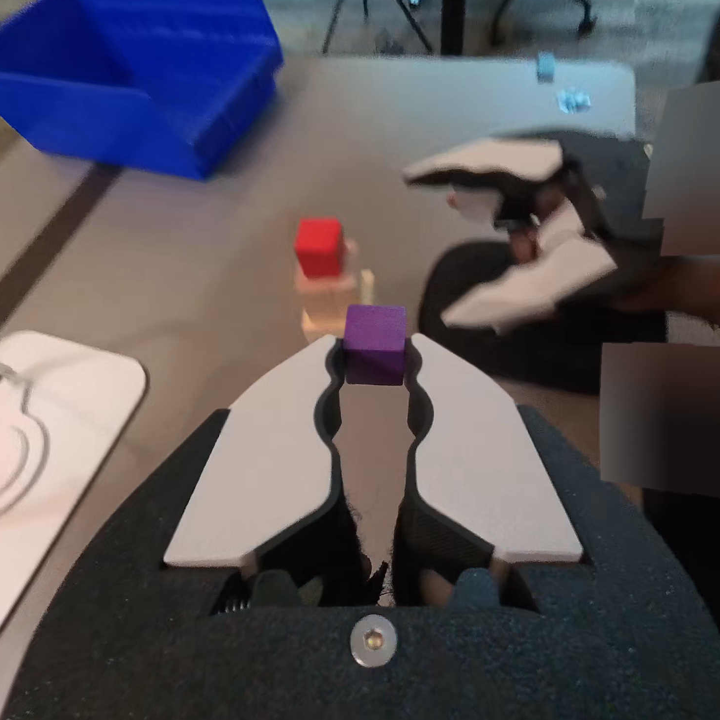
distance camera the purple cube at (374, 350) About 12.5 centimetres
distance camera the grey worktop at (190, 283) About 39.4 centimetres
distance camera the blue bin at (118, 74) About 60.2 centimetres
distance camera the surface at (483, 348) About 29.6 centimetres
distance camera the surface at (476, 499) About 7.1 centimetres
